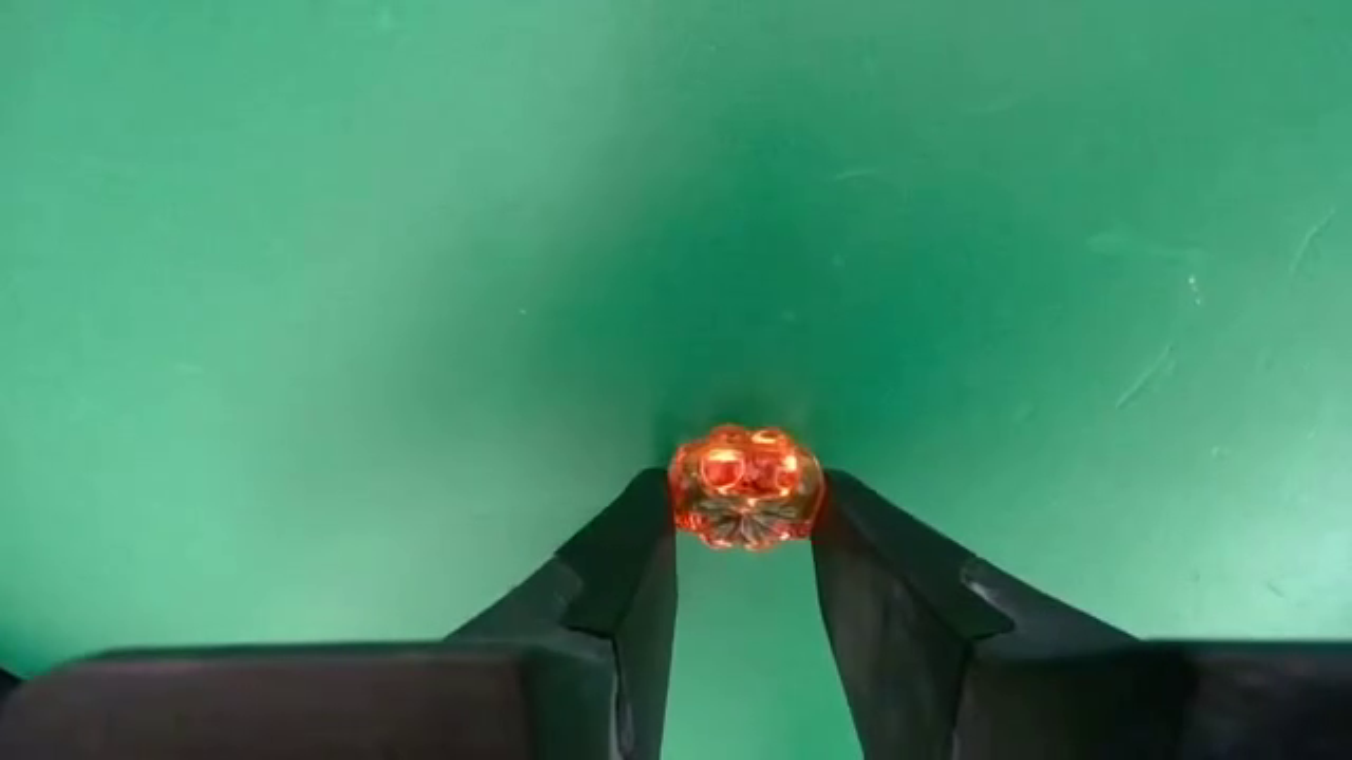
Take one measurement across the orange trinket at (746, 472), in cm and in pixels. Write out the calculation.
Real size ≈ 1.9 cm
Edge pixels: (746, 429), (746, 549)
Apparent size = 549 - 429 = 120 px
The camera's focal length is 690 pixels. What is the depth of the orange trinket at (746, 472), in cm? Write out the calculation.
Depth = focal length · real size / apparent size = 690 · 1.9 / 120 = 10.9 cm
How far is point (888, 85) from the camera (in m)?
0.089
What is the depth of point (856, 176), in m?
0.094
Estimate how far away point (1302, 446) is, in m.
0.103
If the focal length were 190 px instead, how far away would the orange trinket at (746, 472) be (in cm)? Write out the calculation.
Depth = focal length · real size / apparent size = 190 · 1.9 / 120 = 3.0 cm
